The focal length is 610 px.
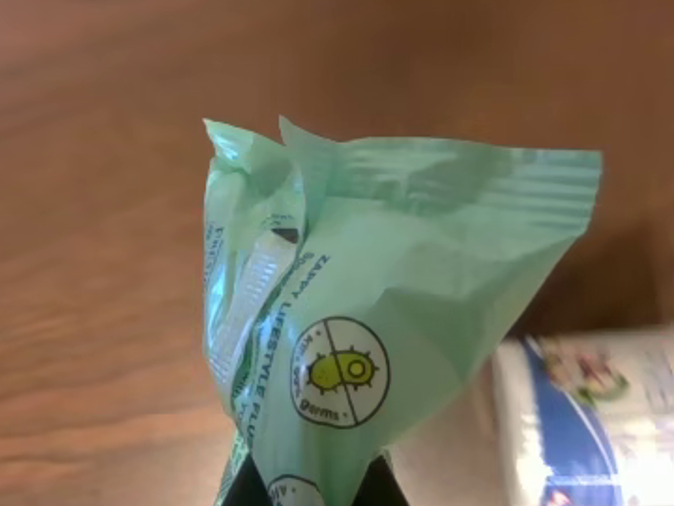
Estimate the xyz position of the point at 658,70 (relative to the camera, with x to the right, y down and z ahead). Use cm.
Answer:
(15.2, -8.7, 29.7)

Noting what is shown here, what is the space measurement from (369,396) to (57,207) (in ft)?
1.04

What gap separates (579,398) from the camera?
0.24 m

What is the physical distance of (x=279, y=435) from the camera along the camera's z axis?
0.07 meters

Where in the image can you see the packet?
(371, 291)

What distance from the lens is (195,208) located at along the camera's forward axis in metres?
0.33

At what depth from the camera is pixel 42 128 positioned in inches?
13.14

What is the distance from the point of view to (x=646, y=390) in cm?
23.6

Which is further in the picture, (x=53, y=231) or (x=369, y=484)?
(x=53, y=231)

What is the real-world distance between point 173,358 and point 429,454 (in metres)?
0.15

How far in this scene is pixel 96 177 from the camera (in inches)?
13.07

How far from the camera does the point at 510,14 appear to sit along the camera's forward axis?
303 millimetres

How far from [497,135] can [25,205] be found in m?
0.26

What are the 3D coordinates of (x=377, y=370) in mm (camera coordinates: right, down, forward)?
(4, 13, 68)

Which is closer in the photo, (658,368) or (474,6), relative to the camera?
(658,368)

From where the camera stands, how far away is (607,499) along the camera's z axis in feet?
0.79

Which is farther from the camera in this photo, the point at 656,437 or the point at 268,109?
the point at 268,109

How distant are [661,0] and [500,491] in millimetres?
254
